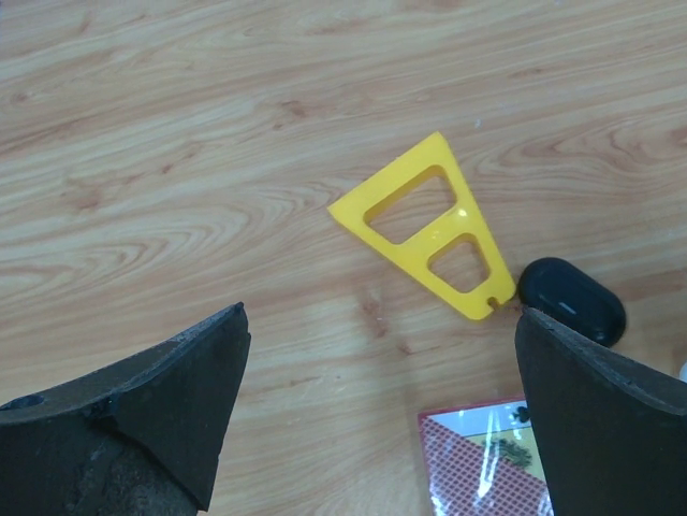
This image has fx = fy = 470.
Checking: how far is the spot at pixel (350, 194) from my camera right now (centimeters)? 32.3
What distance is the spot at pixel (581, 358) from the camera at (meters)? 0.099
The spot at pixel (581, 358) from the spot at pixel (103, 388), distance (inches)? 3.8
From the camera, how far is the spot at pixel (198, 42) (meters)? 0.426
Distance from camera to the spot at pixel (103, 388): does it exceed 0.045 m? yep
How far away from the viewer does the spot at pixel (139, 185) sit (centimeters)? 38.9
